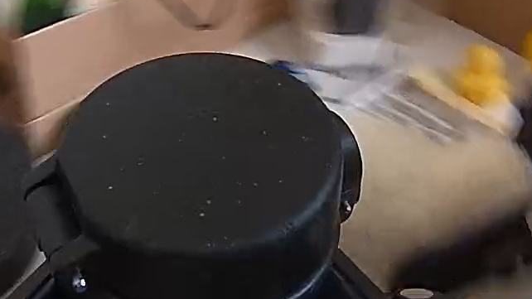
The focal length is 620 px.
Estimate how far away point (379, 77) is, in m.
0.50
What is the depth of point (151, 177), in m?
0.11
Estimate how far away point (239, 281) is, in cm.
10.4
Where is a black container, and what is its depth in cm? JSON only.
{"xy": [205, 177], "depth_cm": 11.0}
